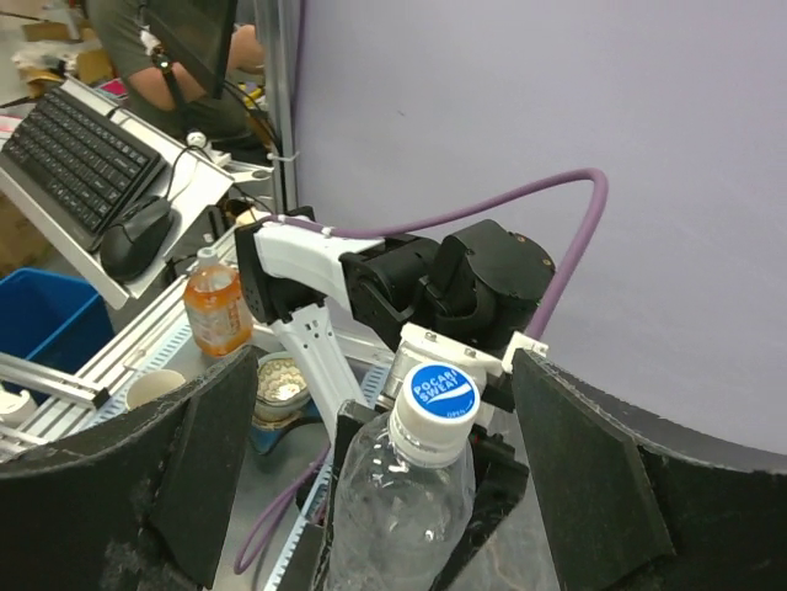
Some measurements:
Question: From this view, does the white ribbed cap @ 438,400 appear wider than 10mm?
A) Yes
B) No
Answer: A)

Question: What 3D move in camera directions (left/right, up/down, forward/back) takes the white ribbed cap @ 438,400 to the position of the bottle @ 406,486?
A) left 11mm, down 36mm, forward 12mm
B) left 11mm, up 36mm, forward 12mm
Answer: A)

